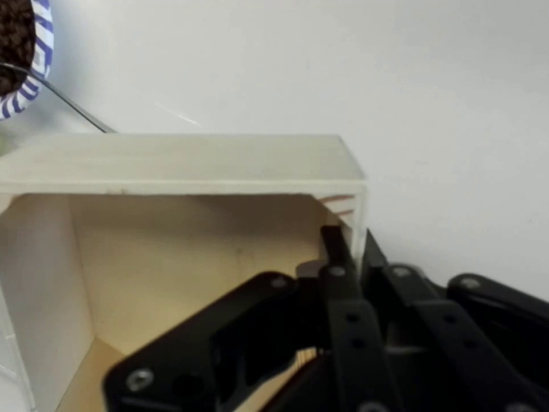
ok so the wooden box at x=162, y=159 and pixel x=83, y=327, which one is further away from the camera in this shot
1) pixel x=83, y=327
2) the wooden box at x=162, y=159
1)
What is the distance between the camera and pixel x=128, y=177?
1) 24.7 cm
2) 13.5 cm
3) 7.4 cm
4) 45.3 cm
2)
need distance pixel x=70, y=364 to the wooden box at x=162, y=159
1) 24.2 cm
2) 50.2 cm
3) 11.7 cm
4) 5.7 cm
3)
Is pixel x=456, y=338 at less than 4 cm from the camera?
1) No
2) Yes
1)
